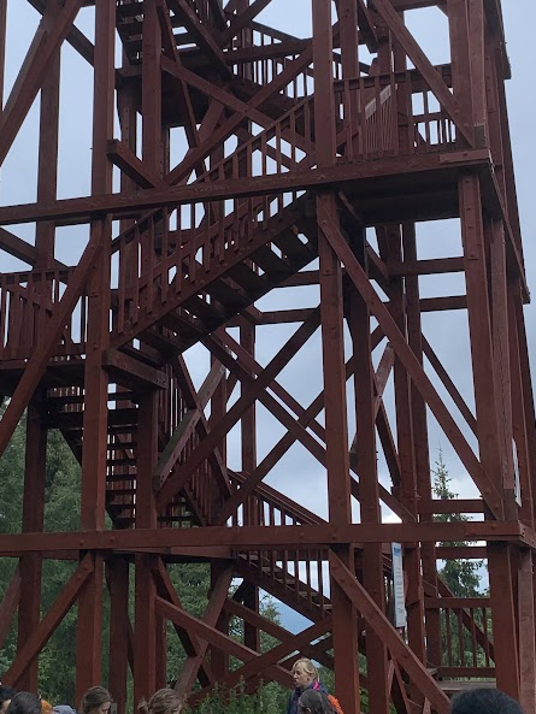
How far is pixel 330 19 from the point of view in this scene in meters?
13.6

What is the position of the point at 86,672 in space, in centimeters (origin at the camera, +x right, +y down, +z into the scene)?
(-197, 339, 1327)

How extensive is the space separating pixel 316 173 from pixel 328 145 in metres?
0.38

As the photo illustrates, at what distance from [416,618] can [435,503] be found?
1711mm

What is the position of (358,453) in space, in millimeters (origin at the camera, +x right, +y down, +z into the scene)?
(1128, 1195, 15325)

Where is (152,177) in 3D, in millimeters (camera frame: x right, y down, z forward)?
(-1547, -2402, 15967)

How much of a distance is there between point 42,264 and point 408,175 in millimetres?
5012

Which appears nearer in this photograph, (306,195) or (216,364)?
(306,195)

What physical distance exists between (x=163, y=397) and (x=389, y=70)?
5.24 meters

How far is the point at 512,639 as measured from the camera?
12439 millimetres

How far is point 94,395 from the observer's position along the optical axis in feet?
45.6

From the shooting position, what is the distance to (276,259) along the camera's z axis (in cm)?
1451

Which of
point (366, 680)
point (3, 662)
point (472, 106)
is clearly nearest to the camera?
point (472, 106)

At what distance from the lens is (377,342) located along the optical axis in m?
18.2

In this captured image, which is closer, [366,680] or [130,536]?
[130,536]

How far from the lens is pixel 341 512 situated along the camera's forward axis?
12930 millimetres

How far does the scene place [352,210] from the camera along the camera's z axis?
46.1 ft

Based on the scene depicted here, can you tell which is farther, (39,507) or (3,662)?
(3,662)

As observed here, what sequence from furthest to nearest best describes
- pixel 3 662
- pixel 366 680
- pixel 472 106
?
pixel 3 662 → pixel 366 680 → pixel 472 106

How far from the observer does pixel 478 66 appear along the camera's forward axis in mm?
14333

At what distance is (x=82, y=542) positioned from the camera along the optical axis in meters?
13.5

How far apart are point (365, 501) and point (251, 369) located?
130 inches

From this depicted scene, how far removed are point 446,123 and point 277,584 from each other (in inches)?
272
